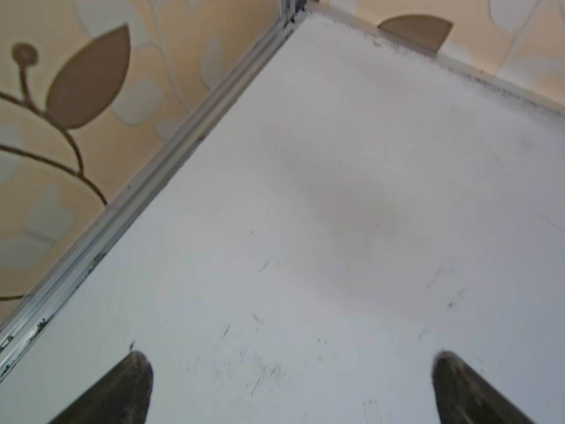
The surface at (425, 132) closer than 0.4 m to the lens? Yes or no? Yes
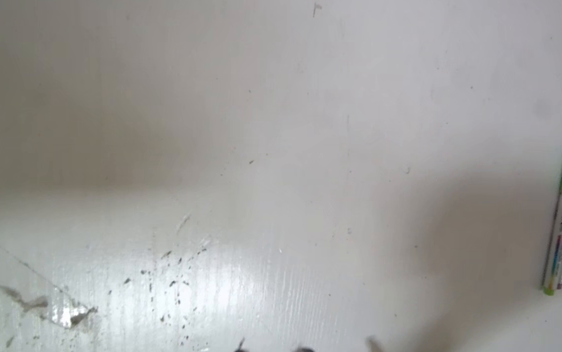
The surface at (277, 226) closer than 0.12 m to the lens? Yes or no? No
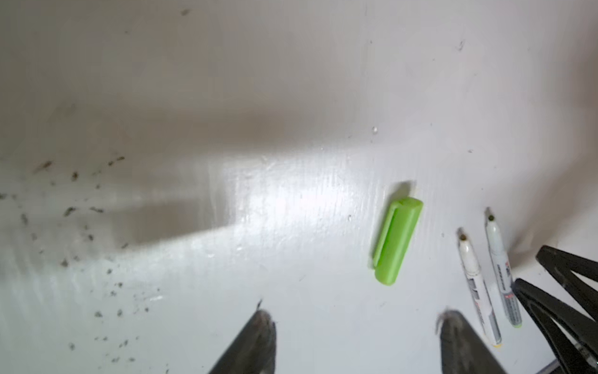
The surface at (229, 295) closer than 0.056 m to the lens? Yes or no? No
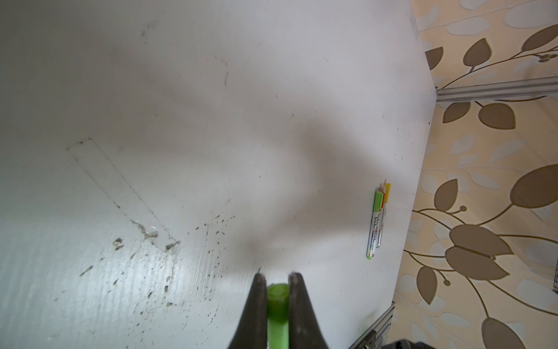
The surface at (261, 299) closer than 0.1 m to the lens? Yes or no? Yes
